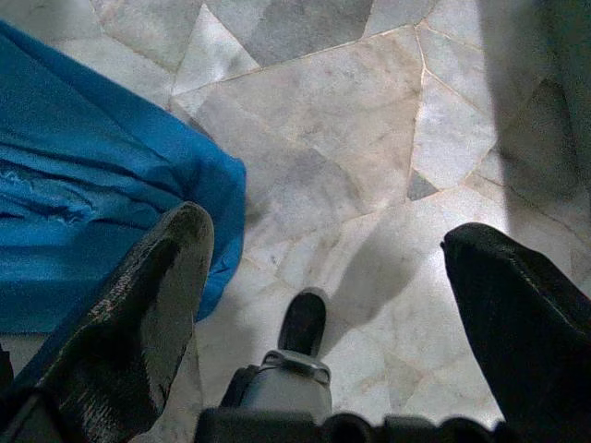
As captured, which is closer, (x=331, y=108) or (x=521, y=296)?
(x=521, y=296)

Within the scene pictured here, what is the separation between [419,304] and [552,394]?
0.621 meters

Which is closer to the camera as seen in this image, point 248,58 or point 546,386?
point 546,386

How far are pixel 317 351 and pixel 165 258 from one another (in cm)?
61.5

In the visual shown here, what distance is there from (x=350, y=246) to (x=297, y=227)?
10.0 centimetres

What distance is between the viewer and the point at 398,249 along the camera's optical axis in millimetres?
660

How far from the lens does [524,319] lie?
0.070 m

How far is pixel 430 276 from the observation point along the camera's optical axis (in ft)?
2.148

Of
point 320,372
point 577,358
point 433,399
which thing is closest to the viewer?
point 577,358

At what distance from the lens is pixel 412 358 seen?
640 millimetres

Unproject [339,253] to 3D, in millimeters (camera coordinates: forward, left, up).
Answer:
(661, -74, -62)

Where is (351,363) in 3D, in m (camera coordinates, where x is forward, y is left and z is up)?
(0.643, -0.093, -0.251)

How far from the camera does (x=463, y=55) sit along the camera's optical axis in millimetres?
692

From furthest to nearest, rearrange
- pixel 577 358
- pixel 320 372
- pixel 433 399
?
pixel 433 399, pixel 320 372, pixel 577 358

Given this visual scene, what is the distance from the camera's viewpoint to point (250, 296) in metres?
0.658

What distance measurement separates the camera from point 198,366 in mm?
656

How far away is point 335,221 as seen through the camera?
666 mm

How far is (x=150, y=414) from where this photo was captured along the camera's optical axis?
7.0 cm

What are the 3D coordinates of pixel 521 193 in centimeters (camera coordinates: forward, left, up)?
(66.5, -40.2, 4.5)

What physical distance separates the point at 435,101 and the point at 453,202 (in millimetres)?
190

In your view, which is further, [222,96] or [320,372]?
[222,96]

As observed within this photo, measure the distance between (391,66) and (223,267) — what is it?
48.4 cm

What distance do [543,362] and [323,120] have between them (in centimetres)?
65.3
